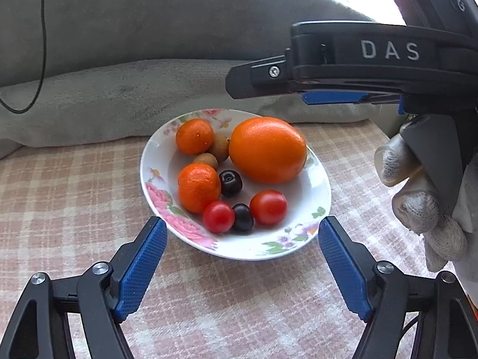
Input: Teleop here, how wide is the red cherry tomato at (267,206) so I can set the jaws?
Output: ~1.2 inches
